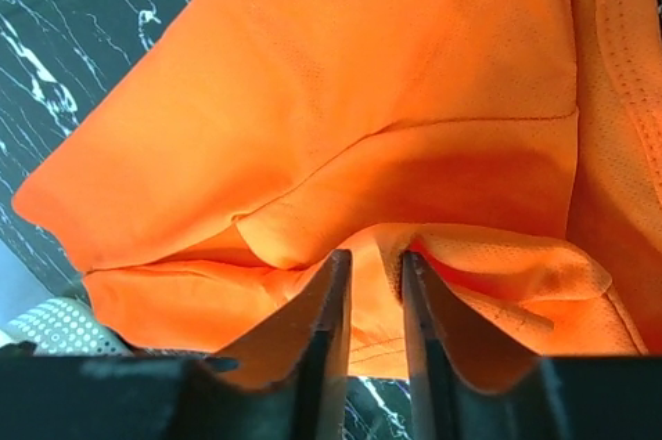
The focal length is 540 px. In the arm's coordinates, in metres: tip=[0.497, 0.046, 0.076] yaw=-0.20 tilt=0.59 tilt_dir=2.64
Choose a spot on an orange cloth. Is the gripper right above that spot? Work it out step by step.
Orange cloth: at (424, 65)
Spot straight below the gripper: (462, 158)
Error right in the image ~ -0.018 m
Error up in the image ~ 0.028 m
Image right, in the arm's axes = (cos(yaw), sin(yaw)) = (cos(-0.20), sin(-0.20)) = (0.980, -0.199)
Image up, in the arm's axes = (-sin(yaw), cos(yaw)) = (0.199, 0.980)
Move = error right * image right + error up * image up = -0.018 * (0.980, -0.199) + 0.028 * (0.199, 0.980) = (-0.012, 0.031) m
Target = tip + move = (0.497, 0.046) + (-0.012, 0.031) = (0.485, 0.077) m
Length of the move = sqrt((-0.012)**2 + 0.031**2) = 0.033 m
Lined up (within 0.02 m)? 0.033 >= 0.02, so no
